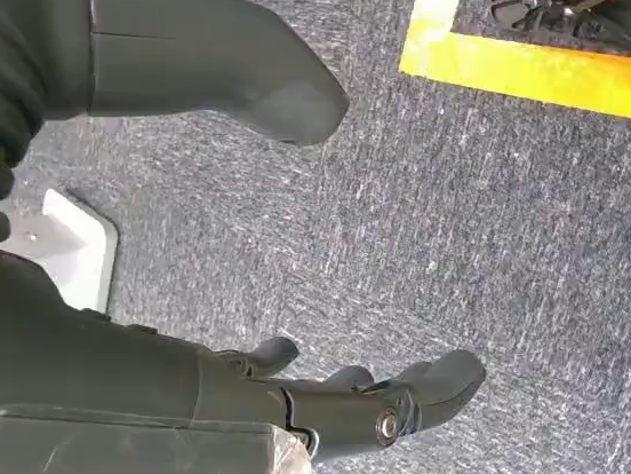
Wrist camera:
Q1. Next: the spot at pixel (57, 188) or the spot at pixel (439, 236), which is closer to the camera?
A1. The spot at pixel (439, 236)

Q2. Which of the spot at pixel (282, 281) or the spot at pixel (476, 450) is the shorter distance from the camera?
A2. The spot at pixel (476, 450)

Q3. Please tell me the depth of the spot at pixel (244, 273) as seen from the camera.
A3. 0.812 m

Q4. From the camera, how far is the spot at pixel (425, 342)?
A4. 0.621 m

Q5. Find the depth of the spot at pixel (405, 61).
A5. 0.608 m

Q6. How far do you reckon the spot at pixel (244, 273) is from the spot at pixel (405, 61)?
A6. 0.410 m

